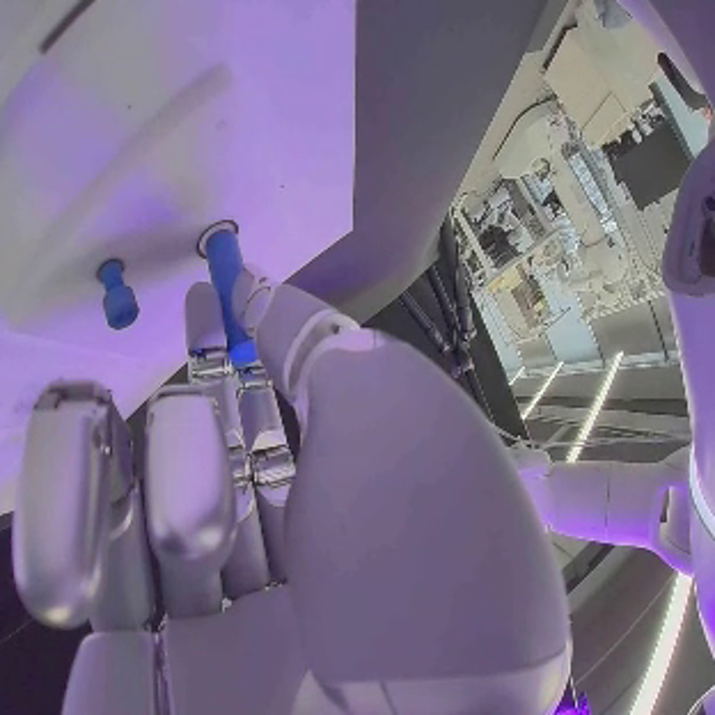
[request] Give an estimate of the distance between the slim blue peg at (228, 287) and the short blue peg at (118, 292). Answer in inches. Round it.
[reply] ~2 inches
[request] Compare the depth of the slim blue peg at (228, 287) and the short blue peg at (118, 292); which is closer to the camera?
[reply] Closer: the short blue peg
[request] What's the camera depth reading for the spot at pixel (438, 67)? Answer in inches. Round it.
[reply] Roughly 6 inches from the viewpoint.
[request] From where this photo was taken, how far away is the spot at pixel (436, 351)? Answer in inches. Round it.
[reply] Estimated at 27 inches.
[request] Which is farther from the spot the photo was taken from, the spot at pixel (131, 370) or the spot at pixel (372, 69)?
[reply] The spot at pixel (131, 370), I'd say.
